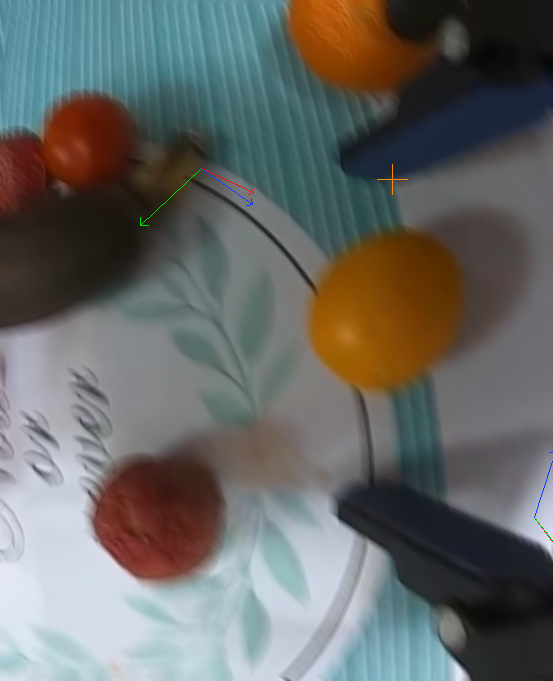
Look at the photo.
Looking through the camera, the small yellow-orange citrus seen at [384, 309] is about 104 millimetres away.
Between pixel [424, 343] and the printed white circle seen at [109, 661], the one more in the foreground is pixel [424, 343].
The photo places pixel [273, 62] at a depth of 144 millimetres.
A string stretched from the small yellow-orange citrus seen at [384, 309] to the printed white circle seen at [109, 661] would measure 127 millimetres.
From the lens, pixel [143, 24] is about 156 millimetres away.
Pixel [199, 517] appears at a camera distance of 115 millimetres.
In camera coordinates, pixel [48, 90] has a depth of 161 millimetres.
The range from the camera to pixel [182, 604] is 130 millimetres.
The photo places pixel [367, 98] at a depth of 137 millimetres.
